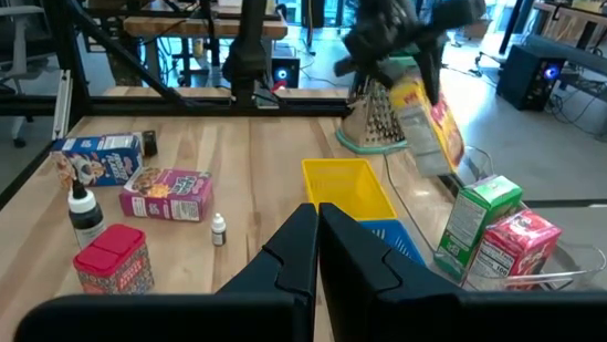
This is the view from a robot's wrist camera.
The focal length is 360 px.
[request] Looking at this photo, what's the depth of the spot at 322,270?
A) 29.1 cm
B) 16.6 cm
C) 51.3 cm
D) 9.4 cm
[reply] D)
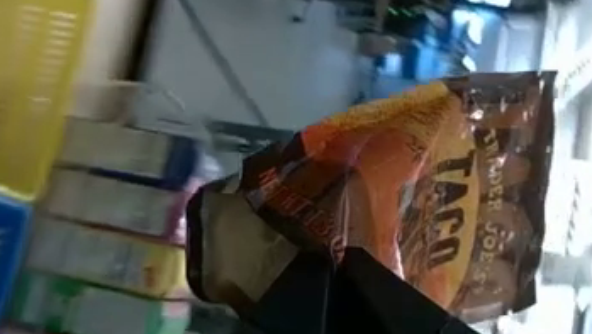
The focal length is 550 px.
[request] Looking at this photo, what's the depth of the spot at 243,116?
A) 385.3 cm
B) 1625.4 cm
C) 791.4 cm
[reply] A)
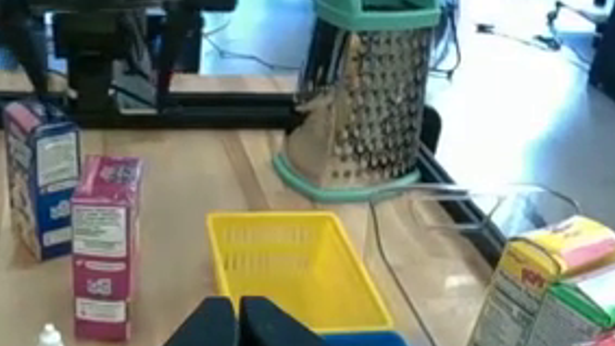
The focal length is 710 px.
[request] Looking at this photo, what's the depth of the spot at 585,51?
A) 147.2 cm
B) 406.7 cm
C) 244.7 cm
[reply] B)
